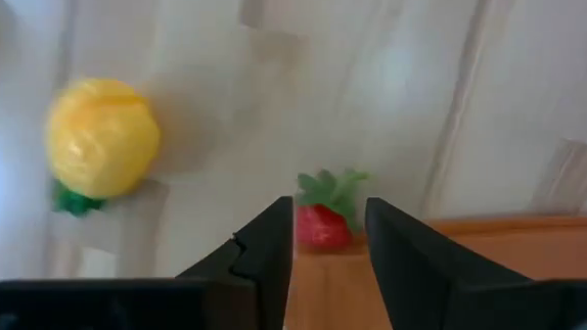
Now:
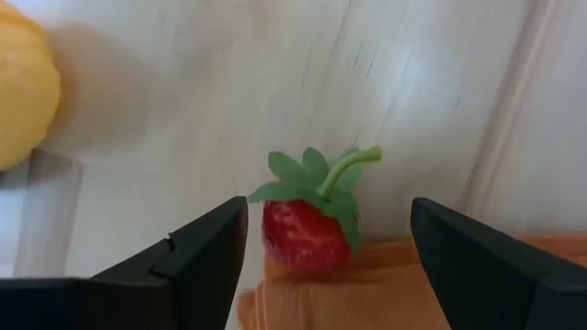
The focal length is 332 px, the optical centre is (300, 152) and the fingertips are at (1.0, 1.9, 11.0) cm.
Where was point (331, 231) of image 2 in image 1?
[340, 223]
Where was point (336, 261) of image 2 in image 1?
[343, 241]
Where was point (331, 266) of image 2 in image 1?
[340, 244]
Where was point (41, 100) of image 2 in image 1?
[147, 147]
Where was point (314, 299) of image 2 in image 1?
[330, 266]
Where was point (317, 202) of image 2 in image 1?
[330, 205]
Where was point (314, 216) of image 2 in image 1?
[328, 213]
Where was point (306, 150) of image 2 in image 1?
[321, 171]
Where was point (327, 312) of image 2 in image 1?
[336, 277]
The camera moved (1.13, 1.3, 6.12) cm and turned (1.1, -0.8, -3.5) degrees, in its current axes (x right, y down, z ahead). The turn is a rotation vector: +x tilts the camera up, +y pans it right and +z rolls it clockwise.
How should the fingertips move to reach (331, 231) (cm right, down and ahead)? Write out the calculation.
Same point in image 1: (340, 223)
Lens distortion: small
With the camera's turn undone = (340, 223) rotated by (-1.1, 0.8, 3.5) degrees = (340, 232)
Shift in x = 340 - 331 = 9 px, too small to triangulate
Depth by eye ≈ 9.7 cm
Right of the camera = (x - centre x) * depth / focal length = (331 - 300) * 9.7 / 332 = 0.9 cm
Down from the camera = (y - centre y) * depth / focal length = (231 - 152) * 9.7 / 332 = 2.3 cm
From the fingertips = (right, down, depth) - fingertips = (0.9, 2.3, 9.7) - (1.0, 1.9, 11.0) = (-0.1, 0.4, -1.3) cm
Would the fingertips close on that exact spot? yes
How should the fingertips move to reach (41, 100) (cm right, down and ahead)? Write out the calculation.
Same point in image 1: (147, 147)
Lens distortion: small
With the camera's turn undone = (147, 147) rotated by (-1.1, 0.8, 3.5) degrees = (153, 144)
Shift in x = 153 - 41 = 112 px
Pixels from centre = 153 - 300 = -147 px
Depth = (focal length * move right - pixels from centre * move ahead) / shift = (332 * 1.13 - (-147) * 6.12) / 112 = (375.16 - (-899.64)) / 112 = 1274.8 / 112 = 11.4 cm
Right of the camera = (x - centre x) * depth / focal length = (41 - 300) * 11.4 / 332 = -8.9 cm
Down from the camera = (y - centre y) * depth / focal length = (100 - 152) * 11.4 / 332 = -1.8 cm
From the fingertips = (right, down, depth) - fingertips = (-8.9, -1.8, 11.4) - (1.0, 1.9, 11.0) = (-9.9, -3.7, 0.4) cm
Would the fingertips close on that exact spot? no
